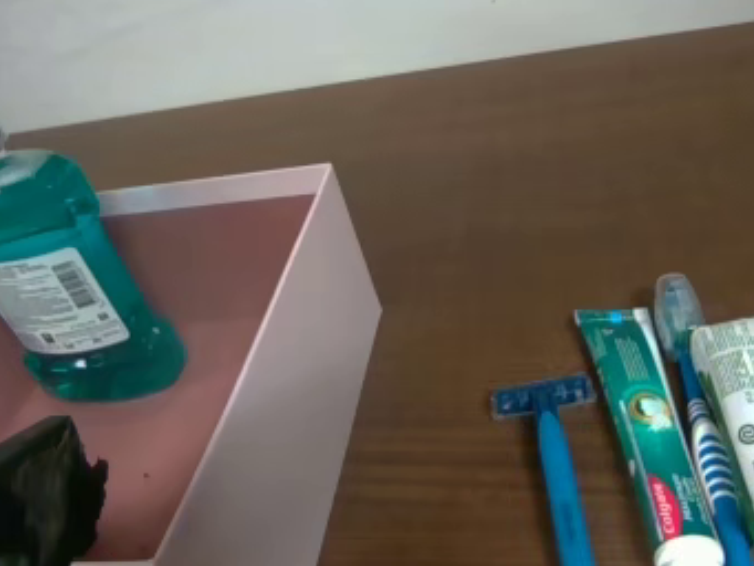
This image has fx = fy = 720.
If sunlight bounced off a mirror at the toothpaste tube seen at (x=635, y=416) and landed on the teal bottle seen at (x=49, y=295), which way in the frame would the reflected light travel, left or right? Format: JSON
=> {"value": "left"}
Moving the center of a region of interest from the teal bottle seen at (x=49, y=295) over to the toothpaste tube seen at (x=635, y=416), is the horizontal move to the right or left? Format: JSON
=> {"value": "right"}
